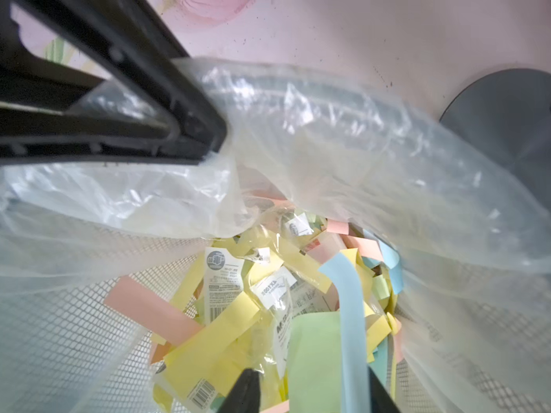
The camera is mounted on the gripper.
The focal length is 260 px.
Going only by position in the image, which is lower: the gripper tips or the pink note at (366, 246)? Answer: The gripper tips
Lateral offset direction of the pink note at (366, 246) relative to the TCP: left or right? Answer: Right
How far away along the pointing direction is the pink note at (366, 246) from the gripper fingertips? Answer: 12.6 centimeters
